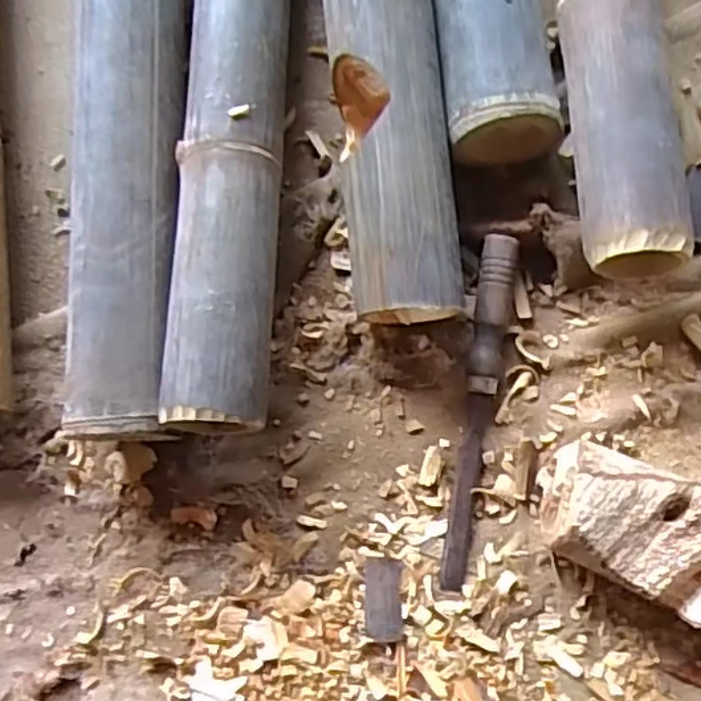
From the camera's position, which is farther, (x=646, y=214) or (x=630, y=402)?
(x=630, y=402)

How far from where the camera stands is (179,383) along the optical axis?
1.526 feet

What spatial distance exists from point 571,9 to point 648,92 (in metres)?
0.080

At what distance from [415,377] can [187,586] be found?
0.211 metres

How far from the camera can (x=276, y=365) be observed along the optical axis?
54.2 centimetres

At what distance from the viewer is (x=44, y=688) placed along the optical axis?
20.23 inches

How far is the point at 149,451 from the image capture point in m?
0.543

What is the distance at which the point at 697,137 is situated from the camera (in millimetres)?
533

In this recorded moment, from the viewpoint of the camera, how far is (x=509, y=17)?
0.501 metres

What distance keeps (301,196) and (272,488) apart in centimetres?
20.9

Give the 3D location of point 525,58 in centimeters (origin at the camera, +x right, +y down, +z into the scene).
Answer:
(11.2, -18.5, 49.4)

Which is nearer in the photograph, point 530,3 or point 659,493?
point 659,493

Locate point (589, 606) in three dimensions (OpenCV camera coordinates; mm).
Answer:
(156, 167, 482)

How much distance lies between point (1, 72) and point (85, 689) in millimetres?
454

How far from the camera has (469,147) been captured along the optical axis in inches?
20.55

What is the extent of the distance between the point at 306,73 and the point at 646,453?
0.373m

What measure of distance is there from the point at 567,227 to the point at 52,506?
40.4 centimetres

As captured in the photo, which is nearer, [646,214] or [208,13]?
[646,214]

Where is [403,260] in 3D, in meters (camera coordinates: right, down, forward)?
(0.033, -0.056, 0.479)

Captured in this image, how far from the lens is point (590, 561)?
451mm

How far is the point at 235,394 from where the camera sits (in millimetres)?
462
